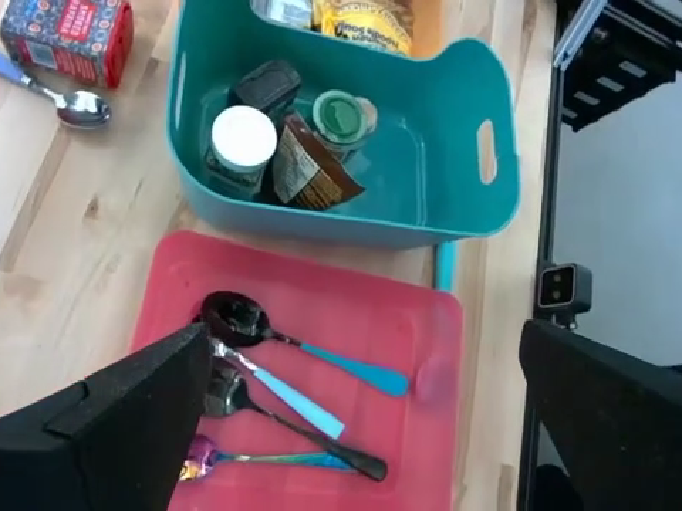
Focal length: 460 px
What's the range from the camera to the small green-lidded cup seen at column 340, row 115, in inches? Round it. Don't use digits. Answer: Fourteen inches
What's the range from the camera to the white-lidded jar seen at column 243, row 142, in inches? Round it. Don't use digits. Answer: Twelve inches
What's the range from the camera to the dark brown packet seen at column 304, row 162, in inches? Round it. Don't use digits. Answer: Thirteen inches
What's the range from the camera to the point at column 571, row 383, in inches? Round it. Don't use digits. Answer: Four inches
